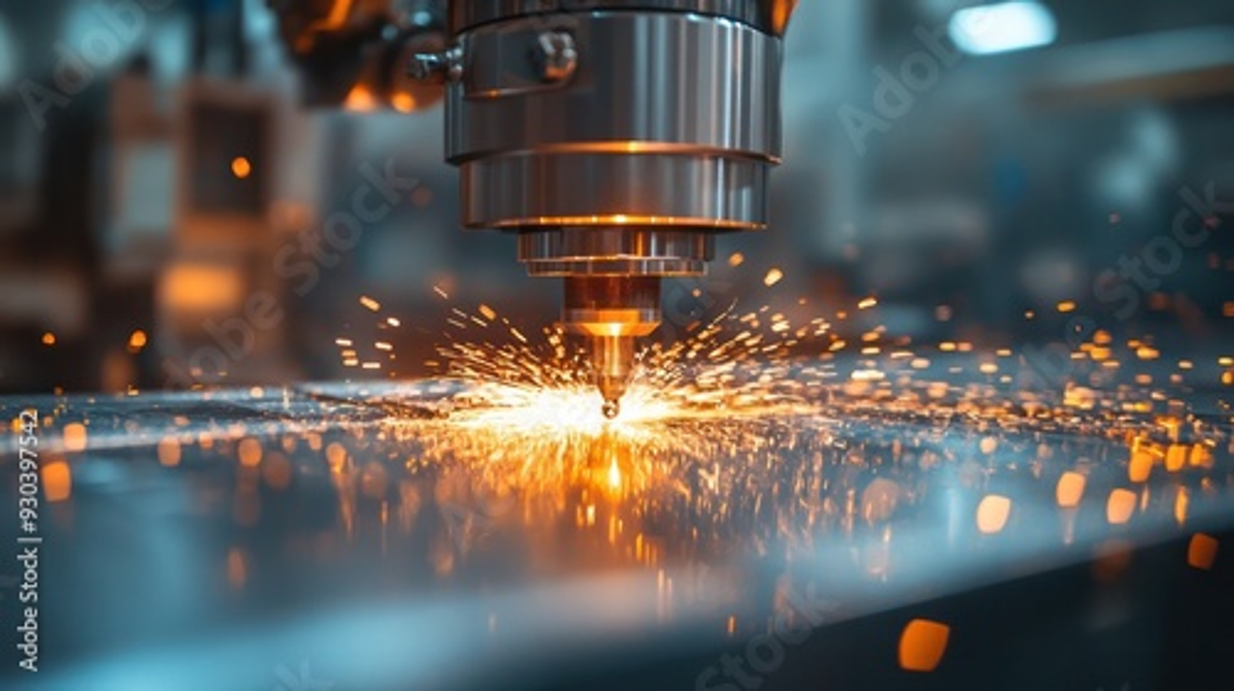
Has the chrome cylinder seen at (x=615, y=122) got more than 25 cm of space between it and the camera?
Yes
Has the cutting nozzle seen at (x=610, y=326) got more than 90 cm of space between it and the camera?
No
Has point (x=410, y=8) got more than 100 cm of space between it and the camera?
No
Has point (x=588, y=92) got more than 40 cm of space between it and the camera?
Yes
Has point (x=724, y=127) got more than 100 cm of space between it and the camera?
No
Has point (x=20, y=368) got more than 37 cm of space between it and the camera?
Yes
